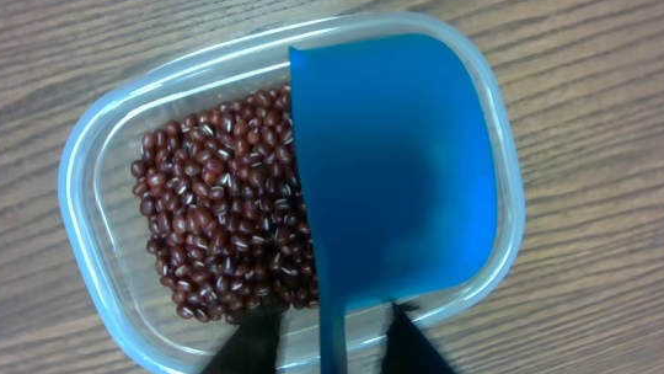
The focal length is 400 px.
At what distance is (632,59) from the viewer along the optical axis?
217 mm

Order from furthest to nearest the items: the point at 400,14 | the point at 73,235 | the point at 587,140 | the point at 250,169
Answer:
the point at 587,140 > the point at 400,14 > the point at 250,169 > the point at 73,235

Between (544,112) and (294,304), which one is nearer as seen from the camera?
(294,304)

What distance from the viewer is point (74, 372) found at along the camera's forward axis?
0.22 metres

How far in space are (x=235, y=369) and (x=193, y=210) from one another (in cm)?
10.7

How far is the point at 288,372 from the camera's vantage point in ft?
0.74

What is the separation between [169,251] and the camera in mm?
168

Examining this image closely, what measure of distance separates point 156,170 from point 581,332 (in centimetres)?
25.1

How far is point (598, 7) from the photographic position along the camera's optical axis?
212mm

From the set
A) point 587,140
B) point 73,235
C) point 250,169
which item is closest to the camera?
point 73,235

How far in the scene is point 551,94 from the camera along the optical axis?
0.709 ft

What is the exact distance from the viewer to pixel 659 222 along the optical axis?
0.23 meters

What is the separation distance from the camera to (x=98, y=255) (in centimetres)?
13.9

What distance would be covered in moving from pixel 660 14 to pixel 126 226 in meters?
0.29

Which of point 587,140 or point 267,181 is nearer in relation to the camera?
point 267,181

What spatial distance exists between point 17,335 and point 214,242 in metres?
0.14

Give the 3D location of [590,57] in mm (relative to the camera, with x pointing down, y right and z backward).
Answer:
(-72, 143, -215)

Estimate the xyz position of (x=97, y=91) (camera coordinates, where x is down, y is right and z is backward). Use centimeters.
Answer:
(-4.8, -11.7, -20.0)

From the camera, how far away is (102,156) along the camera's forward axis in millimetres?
140

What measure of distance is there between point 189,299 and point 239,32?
5.12 inches

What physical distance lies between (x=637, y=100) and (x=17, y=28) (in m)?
0.33

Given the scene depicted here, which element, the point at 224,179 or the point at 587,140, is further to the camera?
the point at 587,140

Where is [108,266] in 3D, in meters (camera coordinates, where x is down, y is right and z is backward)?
(0.028, -0.079, -0.142)
